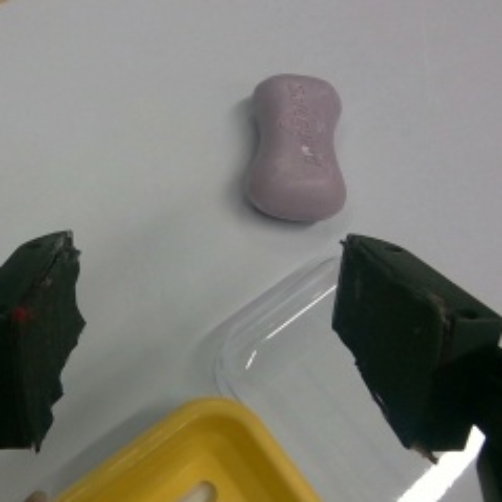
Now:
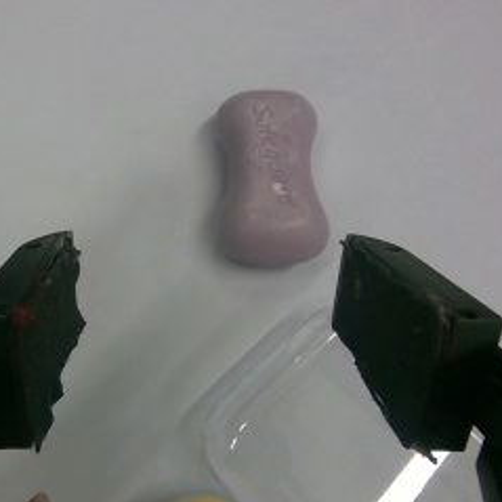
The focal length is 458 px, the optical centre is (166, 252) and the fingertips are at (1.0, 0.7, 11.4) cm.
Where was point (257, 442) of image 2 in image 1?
[271, 365]
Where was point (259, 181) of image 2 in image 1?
[289, 143]
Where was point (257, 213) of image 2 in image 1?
[286, 167]
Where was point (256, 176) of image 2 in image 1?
[287, 138]
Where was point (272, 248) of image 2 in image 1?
[296, 200]
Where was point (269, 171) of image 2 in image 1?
[299, 136]
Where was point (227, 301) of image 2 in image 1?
[249, 247]
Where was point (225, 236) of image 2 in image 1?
[255, 186]
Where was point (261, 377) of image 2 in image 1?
[275, 315]
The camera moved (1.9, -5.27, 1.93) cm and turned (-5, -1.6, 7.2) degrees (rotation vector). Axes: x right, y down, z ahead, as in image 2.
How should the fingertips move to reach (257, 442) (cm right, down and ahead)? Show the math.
Same point in image 1: (271, 365)
Lens distortion: small
Without the rotation = (271, 365) rotated by (5, 1.6, -7.2) degrees = (293, 310)
Shift in y = 310 - 442 = -132 px
Pixels from centre = 310 - 252 = 58 px
Depth = (focal length * move down - pixels from centre * move ahead) / shift = (458 * (-5.27) - 58 * 1.93) / (-132) = (-2413.66 - 111.94) / (-132) = -2525.6 / (-132) = 19.1 cm
Right of the camera = (x - centre x) * depth / focal length = (257 - 166) * 19.1 / 458 = 3.8 cm
Down from the camera = (y - centre y) * depth / focal length = (442 - 252) * 19.1 / 458 = 7.9 cm
From the fingertips = (right, down, depth) - fingertips = (3.8, 7.9, 19.1) - (1.0, 0.7, 11.4) = (2.8, 7.2, 7.7) cm
Between the fingers? no
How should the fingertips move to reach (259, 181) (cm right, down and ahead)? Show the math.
Same point in image 1: (289, 143)
Lens distortion: small
Without the rotation = (289, 143) rotated by (5, 1.6, -7.2) degrees = (289, 83)
Shift in y = 83 - 181 = -98 px
Pixels from centre = 83 - 252 = -169 px
Depth = (focal length * move down - pixels from centre * move ahead) / shift = (458 * (-5.27) - (-169) * 1.93) / (-98) = (-2413.66 - (-326.17)) / (-98) = -2087.49 / (-98) = 21.3 cm
Right of the camera = (x - centre x) * depth / focal length = (259 - 166) * 21.3 / 458 = 4.3 cm
Down from the camera = (y - centre y) * depth / focal length = (181 - 252) * 21.3 / 458 = -3.3 cm
From the fingertips = (right, down, depth) - fingertips = (4.3, -3.3, 21.3) - (1.0, 0.7, 11.4) = (3.3, -4.0, 9.9) cm
Between the fingers? no
